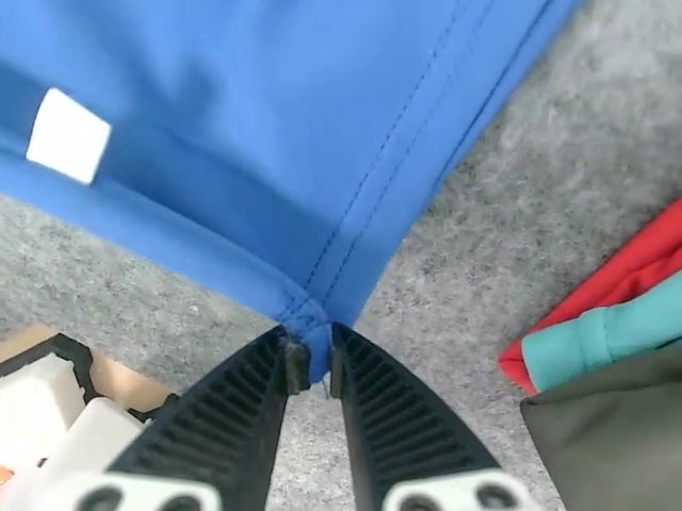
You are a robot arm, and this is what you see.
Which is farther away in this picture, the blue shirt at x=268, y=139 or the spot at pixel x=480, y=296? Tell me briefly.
Probably the spot at pixel x=480, y=296.
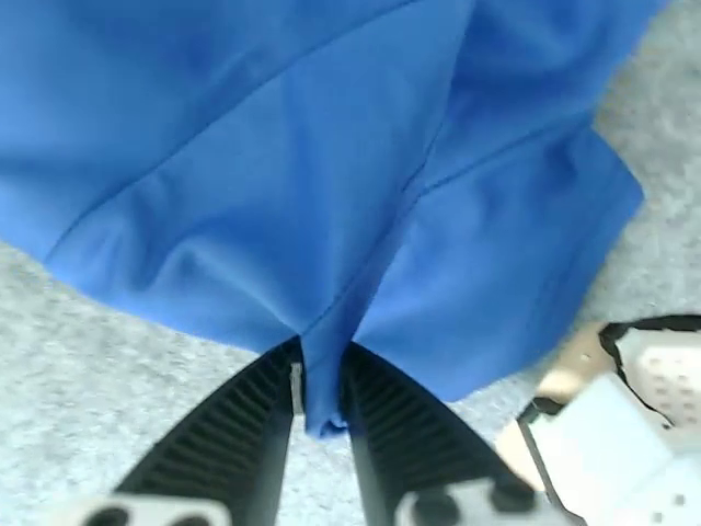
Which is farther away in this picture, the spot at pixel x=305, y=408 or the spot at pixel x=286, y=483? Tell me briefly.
Probably the spot at pixel x=286, y=483.
